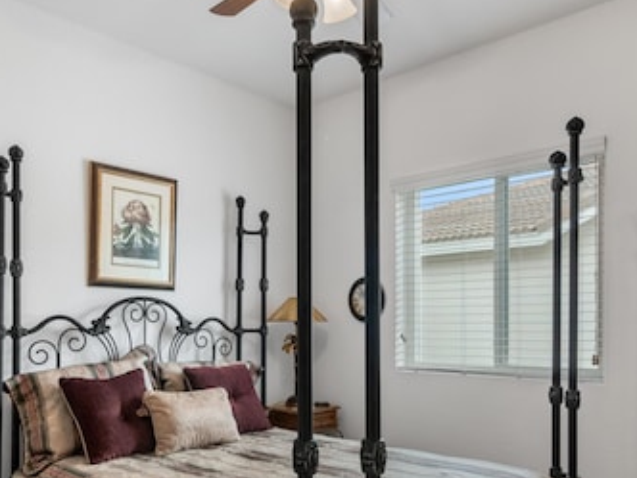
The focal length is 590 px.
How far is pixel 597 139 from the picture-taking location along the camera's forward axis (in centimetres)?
297

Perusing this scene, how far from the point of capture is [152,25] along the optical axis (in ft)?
10.6

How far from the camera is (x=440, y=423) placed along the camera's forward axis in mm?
3318

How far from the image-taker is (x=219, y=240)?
3.75m

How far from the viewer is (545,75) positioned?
319cm

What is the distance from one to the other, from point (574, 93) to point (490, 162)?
519 mm

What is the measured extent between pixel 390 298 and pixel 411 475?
1655 mm

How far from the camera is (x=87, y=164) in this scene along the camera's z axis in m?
3.13

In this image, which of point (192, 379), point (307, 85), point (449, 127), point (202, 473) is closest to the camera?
point (307, 85)

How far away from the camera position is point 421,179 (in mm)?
3642

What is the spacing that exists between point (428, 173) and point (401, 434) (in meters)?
1.59

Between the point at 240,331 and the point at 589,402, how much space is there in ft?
6.70

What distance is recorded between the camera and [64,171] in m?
3.03

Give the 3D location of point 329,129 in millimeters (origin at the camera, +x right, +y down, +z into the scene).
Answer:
(69, -728, 4222)

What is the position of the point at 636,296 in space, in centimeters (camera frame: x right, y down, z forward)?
(148, 28, 274)

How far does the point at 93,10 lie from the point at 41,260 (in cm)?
125

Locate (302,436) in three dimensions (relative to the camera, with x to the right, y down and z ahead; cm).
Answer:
(-4, 43, 123)

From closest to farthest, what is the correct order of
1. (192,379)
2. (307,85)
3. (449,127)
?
(307,85) < (192,379) < (449,127)

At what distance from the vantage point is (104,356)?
305 centimetres

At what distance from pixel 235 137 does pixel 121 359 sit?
1679 millimetres

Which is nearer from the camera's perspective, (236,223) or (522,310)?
(522,310)

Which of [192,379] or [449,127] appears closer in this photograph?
[192,379]

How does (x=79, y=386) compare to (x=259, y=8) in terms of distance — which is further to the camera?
(x=259, y=8)
